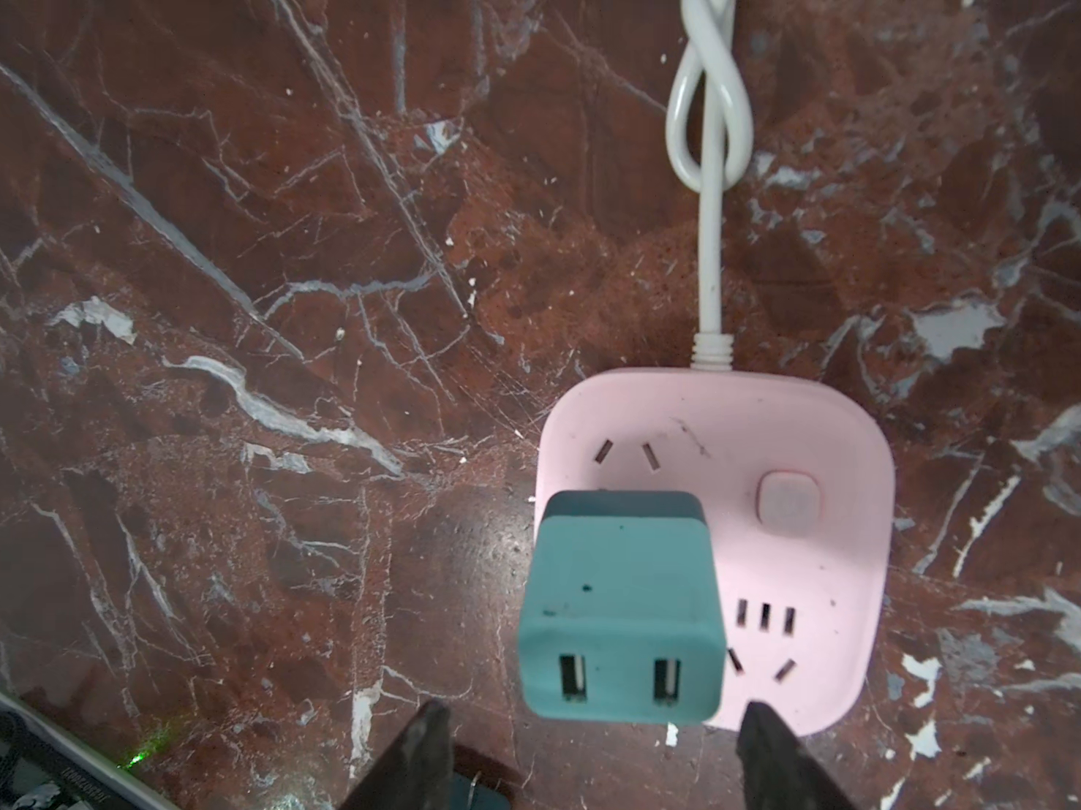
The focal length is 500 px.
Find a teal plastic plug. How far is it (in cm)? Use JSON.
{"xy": [624, 644], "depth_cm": 9.2}
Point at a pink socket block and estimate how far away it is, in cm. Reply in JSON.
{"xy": [765, 443], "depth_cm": 13.2}
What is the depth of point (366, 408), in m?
0.199
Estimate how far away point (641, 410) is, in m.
0.139
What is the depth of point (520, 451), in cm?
18.4
